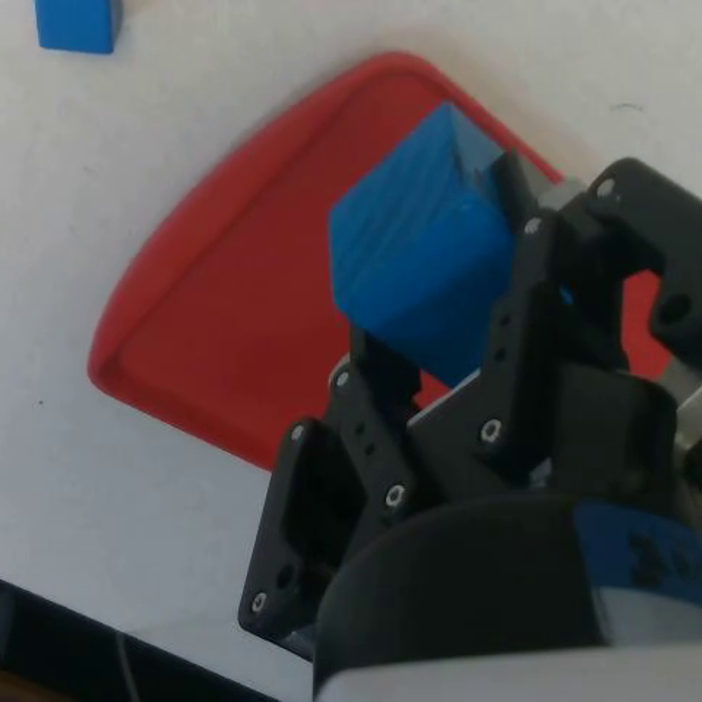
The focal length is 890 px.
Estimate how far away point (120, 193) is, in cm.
42.9
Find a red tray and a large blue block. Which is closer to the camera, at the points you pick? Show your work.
Red tray: at (223, 337), depth ≈ 49.6 cm
Large blue block: at (72, 25), depth ≈ 34.1 cm
Depths: 34.1 < 49.6
Answer: large blue block
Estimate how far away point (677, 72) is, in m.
0.403
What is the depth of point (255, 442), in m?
0.561
